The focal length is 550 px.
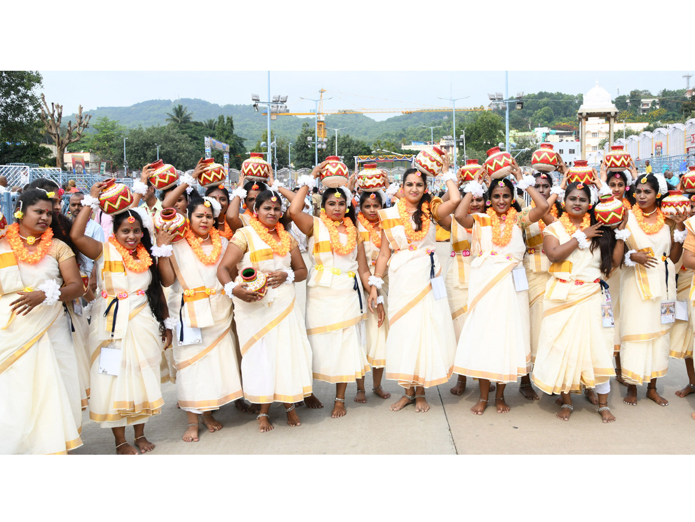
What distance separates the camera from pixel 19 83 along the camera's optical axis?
72.2 ft

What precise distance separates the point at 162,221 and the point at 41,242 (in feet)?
2.78

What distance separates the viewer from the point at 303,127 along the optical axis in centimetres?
7856

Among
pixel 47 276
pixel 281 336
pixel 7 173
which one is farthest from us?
pixel 7 173

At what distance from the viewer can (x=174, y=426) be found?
15.4 feet

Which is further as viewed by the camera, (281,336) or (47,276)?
(281,336)

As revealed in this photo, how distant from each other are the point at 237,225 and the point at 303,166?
70.3 metres

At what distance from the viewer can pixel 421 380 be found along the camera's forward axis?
15.9 ft

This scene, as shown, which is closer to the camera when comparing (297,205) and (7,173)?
(297,205)

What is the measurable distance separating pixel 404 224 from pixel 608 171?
2.20m

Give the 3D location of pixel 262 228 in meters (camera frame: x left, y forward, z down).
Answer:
(0.71, 4.61, -0.27)

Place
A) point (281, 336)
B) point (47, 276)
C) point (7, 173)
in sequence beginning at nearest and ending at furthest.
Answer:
point (47, 276) → point (281, 336) → point (7, 173)

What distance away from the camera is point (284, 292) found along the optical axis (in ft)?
15.0

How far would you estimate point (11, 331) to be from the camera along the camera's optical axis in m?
3.62

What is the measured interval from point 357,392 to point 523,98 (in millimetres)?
25227

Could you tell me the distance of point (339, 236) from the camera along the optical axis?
490 cm

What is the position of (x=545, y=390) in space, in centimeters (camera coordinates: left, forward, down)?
(-164, 458, 106)

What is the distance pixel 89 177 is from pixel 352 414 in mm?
19575

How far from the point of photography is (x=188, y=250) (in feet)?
14.8

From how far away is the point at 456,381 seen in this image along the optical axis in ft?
19.2

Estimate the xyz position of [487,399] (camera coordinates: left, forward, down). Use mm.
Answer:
(-1244, 4914, 1224)

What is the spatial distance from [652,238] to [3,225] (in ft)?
17.0
